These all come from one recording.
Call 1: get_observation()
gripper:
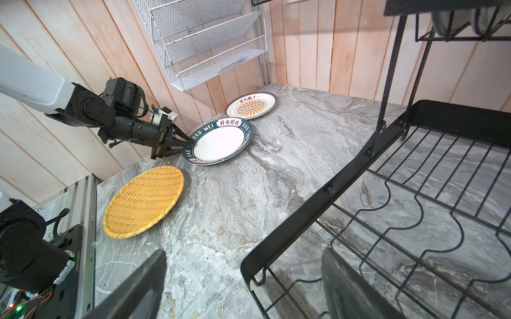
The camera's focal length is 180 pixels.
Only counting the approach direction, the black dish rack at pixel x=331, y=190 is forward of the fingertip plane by 5 inches.
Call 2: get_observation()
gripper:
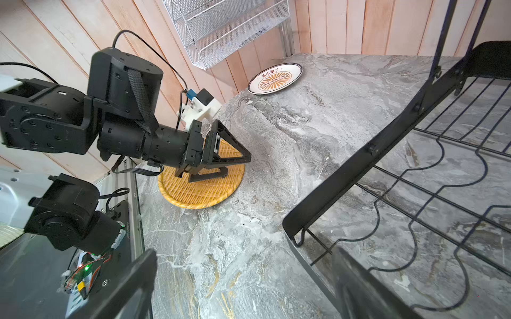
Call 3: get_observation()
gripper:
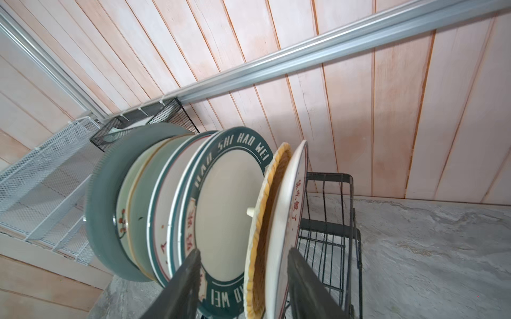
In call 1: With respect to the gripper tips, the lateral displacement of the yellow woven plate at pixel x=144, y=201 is 9 inches left.
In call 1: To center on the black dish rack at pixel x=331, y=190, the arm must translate right.
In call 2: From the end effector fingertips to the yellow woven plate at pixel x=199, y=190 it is 11 inches.
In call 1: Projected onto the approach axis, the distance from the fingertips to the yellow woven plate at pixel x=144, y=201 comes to 10 inches.
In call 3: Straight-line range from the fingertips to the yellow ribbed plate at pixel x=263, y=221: 2 inches.
